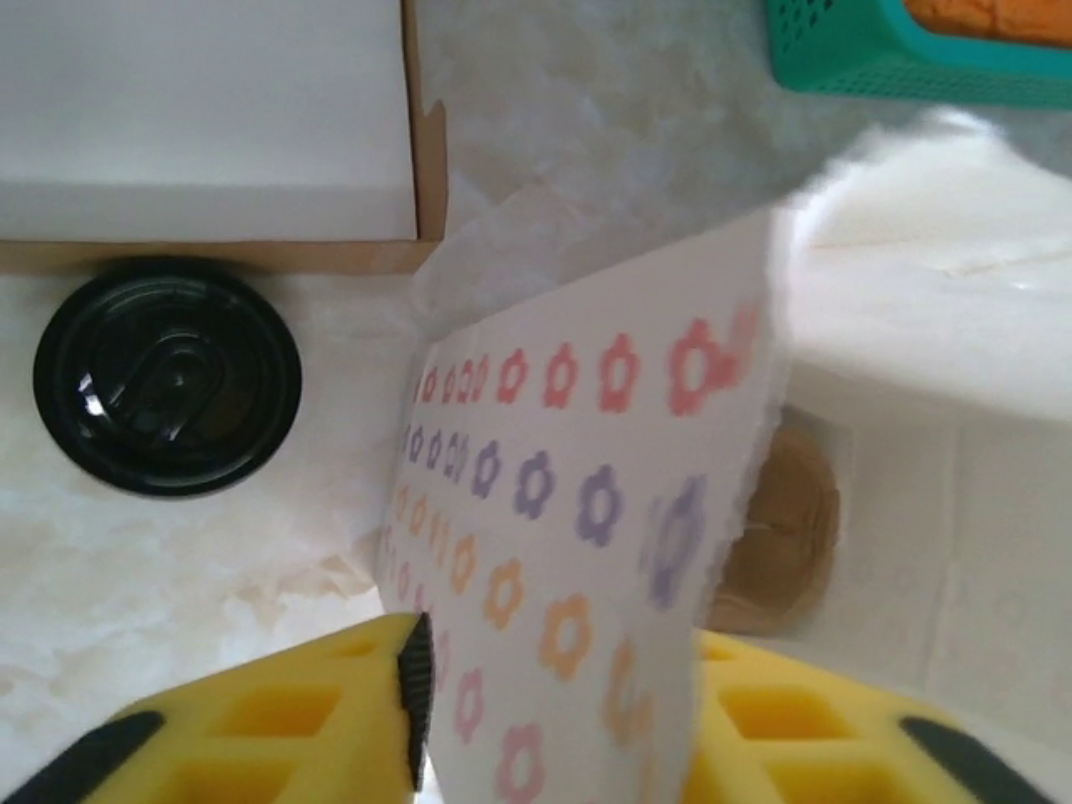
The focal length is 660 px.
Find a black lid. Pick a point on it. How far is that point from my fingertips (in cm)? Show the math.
Where the fingertips would meet: at (530, 648), depth ≈ 9.4 cm
Black lid: at (170, 369), depth ≈ 25.6 cm
Forward = object depth − fingertip depth = 25.6 − 9.4 = 16.2 cm
Right of the fingertips ≈ -14.0 cm
Down from the fingertips ≈ -4.9 cm
Straight-line distance = √(forward² + right² + down²) = √(16.2² + (-14.0)² + (-4.9)²) = 22.0 cm
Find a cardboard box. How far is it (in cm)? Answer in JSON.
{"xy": [396, 255], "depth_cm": 27.3}
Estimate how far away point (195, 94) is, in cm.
27.0
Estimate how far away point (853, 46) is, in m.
0.33
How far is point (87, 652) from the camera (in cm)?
26.4
